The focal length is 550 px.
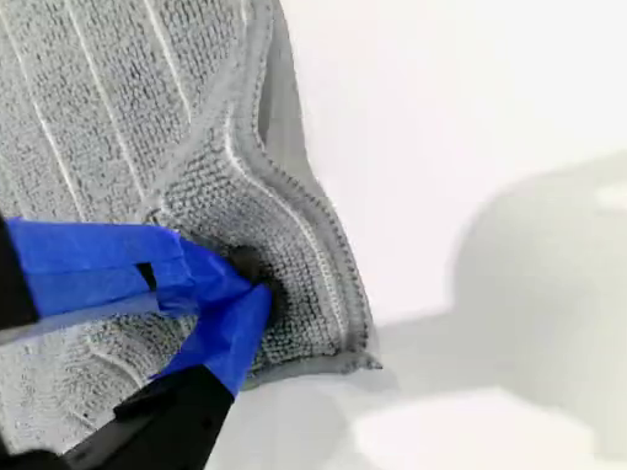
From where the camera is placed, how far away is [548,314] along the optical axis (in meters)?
0.12

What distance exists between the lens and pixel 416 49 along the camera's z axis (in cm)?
11.4

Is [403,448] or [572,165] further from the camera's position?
[403,448]

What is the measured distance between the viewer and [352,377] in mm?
144

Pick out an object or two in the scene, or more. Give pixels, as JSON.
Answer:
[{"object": "hem", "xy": [311, 249]}]

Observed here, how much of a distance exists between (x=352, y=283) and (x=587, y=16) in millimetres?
72

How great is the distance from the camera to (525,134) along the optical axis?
0.361ft

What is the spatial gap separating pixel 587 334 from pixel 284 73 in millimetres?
86

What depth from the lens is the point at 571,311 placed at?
0.379ft

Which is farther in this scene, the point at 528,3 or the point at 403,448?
the point at 403,448

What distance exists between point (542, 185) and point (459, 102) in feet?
0.08

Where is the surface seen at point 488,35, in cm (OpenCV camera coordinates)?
(3.4, -3.8, 10.8)

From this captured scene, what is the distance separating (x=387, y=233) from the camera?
0.420 feet

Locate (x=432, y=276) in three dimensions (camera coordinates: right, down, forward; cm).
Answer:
(2.7, 0.9, 12.6)

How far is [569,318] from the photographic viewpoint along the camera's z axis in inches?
4.56

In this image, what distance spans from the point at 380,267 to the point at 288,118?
0.04m

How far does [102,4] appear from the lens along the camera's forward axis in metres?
0.14
